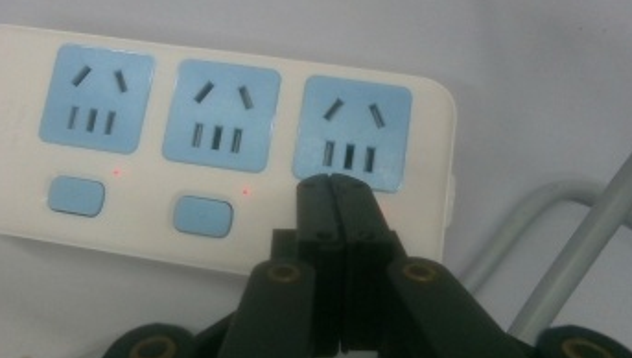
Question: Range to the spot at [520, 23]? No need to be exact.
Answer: 16 centimeters

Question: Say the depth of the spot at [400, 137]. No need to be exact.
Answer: 13 centimeters

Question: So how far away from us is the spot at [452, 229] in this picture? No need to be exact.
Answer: 15 centimeters

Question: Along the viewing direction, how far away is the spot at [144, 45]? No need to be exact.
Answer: 13 centimeters

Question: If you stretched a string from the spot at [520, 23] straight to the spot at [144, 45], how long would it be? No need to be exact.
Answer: 14 centimeters

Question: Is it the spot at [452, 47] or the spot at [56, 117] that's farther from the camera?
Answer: the spot at [452, 47]

